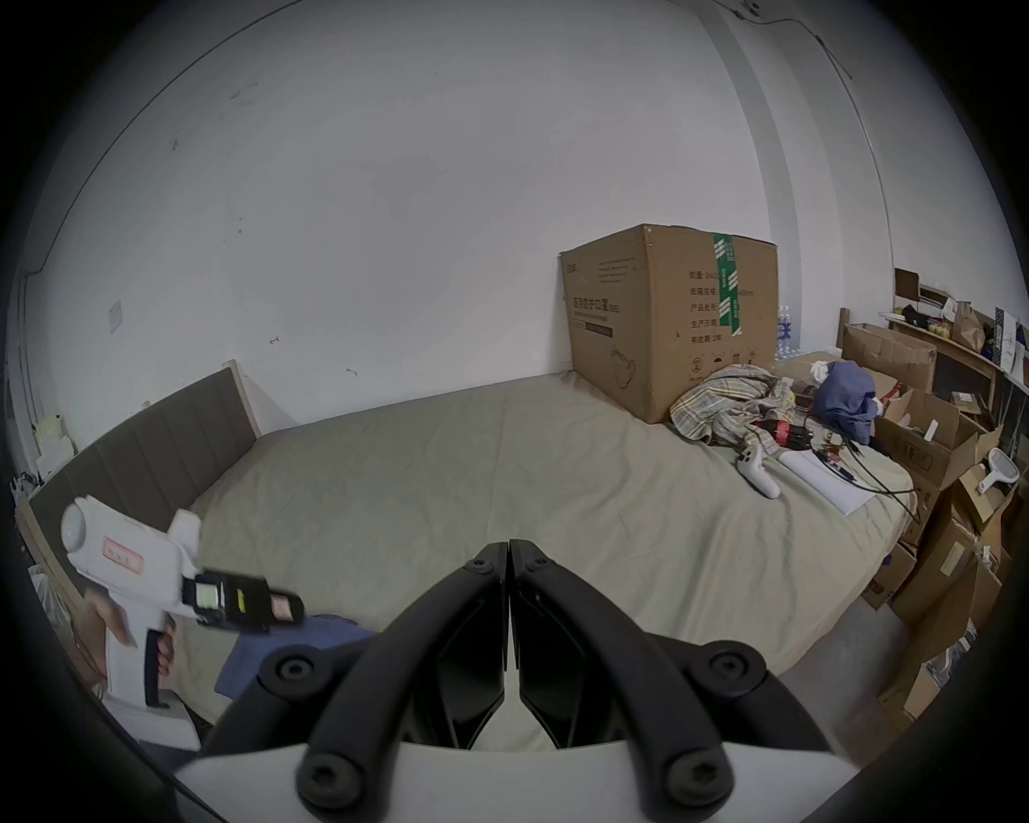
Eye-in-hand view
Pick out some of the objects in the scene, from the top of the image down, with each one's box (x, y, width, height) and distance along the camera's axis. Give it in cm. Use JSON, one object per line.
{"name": "large cardboard box", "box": [561, 225, 217, 198], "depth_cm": 62.7}
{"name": "plaid shirt", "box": [670, 364, 131, 92], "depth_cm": 59.6}
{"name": "white game controller", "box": [736, 445, 44, 54], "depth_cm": 46.2}

